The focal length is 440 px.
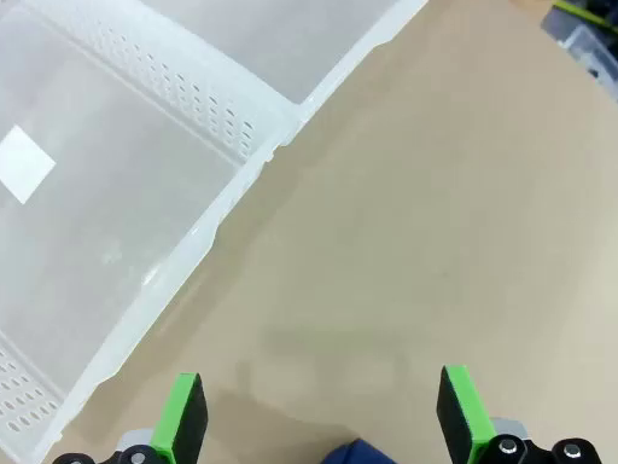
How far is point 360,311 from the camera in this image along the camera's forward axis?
0.872 ft

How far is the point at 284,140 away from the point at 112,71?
15.4 cm

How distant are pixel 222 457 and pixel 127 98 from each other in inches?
9.37

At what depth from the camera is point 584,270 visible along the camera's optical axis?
11.66 inches

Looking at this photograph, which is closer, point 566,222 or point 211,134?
point 211,134

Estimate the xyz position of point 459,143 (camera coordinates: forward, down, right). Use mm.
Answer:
(299, -64, 107)

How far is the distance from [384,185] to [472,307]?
101mm

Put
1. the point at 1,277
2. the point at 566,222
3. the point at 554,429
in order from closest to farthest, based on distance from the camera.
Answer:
the point at 1,277 → the point at 554,429 → the point at 566,222

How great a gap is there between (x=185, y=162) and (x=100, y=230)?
0.222 ft

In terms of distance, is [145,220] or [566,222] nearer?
[145,220]

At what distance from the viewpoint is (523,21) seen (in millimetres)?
336

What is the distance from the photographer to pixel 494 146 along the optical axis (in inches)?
11.93

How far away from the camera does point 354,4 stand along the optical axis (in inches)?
12.12

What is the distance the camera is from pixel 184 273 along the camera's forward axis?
18.5cm

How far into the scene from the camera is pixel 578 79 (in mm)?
334

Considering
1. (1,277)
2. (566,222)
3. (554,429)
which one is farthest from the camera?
(566,222)

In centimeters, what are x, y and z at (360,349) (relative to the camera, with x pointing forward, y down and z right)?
(26.1, 7.2, 3.1)

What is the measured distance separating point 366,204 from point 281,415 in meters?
0.14

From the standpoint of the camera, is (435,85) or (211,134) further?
(435,85)

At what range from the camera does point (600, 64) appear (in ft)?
4.59

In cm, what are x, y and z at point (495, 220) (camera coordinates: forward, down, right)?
(29.1, -0.9, 13.1)

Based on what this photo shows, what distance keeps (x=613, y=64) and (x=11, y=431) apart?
1967 millimetres

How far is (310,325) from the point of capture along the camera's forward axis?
0.853ft
